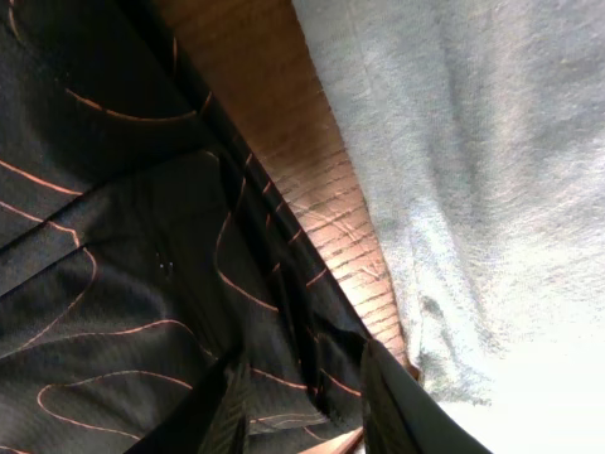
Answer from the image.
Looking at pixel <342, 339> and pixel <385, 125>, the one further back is pixel <342, 339>.
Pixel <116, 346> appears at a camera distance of 0.12 meters.
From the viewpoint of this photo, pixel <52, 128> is 0.10 meters away.
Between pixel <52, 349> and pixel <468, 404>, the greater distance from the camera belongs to pixel <468, 404>.
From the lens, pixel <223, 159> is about 0.10 meters away.
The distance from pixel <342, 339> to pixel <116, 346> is 0.07 meters.
